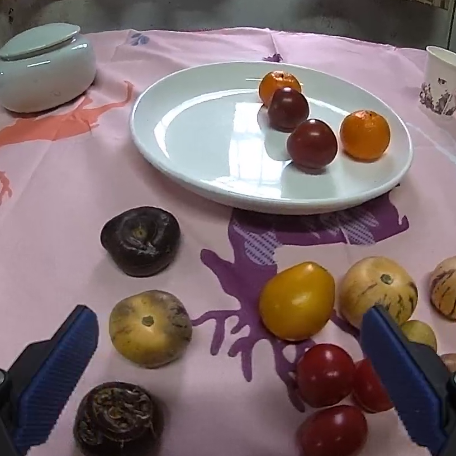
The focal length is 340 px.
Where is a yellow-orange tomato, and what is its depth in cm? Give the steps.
Position in the image: (298, 299)
Opposite edges: (265, 326), (332, 277)
Apparent span = √((332 - 265)² + (326 - 277)²) = 83 px
Real span ≈ 4.2 cm
Distance = focal length × real span / apparent span = 340 × 4.2 / 83 = 17.2 cm
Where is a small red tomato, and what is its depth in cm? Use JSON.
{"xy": [326, 370], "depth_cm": 14.2}
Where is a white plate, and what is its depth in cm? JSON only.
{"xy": [201, 123], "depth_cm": 32.2}
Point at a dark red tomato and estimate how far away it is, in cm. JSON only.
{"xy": [332, 435], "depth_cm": 11.9}
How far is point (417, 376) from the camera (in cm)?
7.1
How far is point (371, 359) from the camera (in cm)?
10.0
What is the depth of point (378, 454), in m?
0.128
